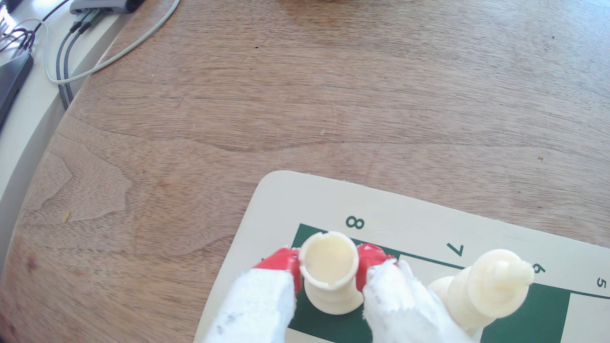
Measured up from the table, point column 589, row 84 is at 0.0 cm.
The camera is 13.4 cm above the table.
